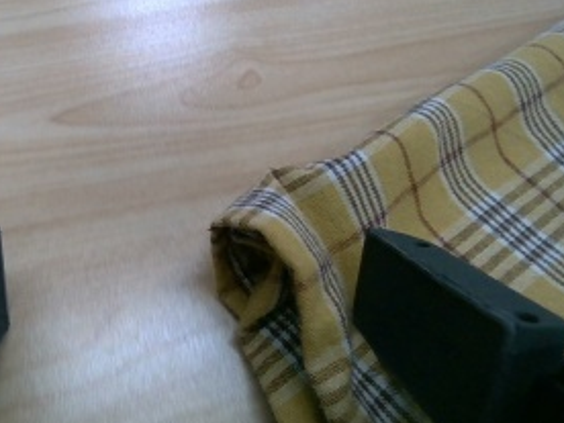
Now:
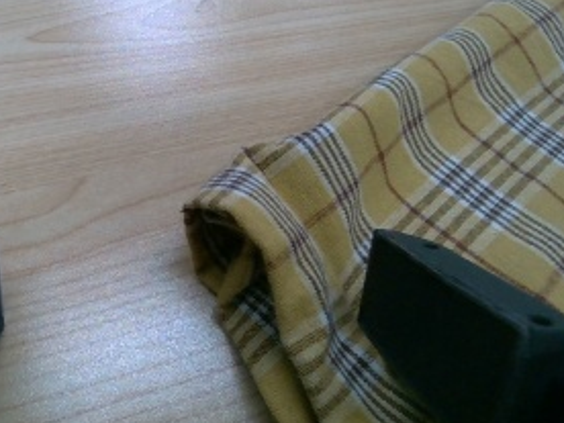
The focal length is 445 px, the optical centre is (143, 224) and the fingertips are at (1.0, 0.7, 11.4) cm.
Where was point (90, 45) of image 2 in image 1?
[123, 129]
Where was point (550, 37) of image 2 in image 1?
out of view
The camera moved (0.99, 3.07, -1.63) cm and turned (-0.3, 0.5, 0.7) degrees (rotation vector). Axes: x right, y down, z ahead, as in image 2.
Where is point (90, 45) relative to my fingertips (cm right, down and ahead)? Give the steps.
Match in image 1: (123, 129)
Lens distortion: small
With the camera's turn undone = (123, 129) rotated by (0.3, -0.5, -0.7) degrees = (118, 127)
Parallax in y = 127 - 45 = 82 px
Pixels from centre = 127 - 224 = -97 px
Depth = (focal length * move down - pixels from centre * move ahead) / parallax = (445 * 3.07 - (-97) * (-1.63)) / 82 = (1366.15 - 158.11) / 82 = 1208.04 / 82 = 14.7 cm
Right of the camera = (x - centre x) * depth / focal length = (90 - 143) * 14.7 / 445 = -1.8 cm
Down from the camera = (y - centre y) * depth / focal length = (45 - 224) * 14.7 / 445 = -5.9 cm
Offset = (right, down, depth) - fingertips = (-1.8, -5.9, 14.7) - (1.0, 0.7, 11.4) = (-2.8, -6.6, 3.3) cm
Between the fingers? no
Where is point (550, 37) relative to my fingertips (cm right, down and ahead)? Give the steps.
Match in image 1: out of view, so can't triangulate
Estimated depth ≈ 14.1 cm
Right of the camera = (x - centre x) * depth / focal length = (550 - 143) * 14.1 / 445 = 12.9 cm
Down from the camera = (y - centre y) * depth / focal length = (37 - 224) * 14.1 / 445 = -5.9 cm
Offset = (right, down, depth) - fingertips = (12.9, -5.9, 14.1) - (1.0, 0.7, 11.4) = (11.9, -6.6, 2.7) cm
Between the fingers? no
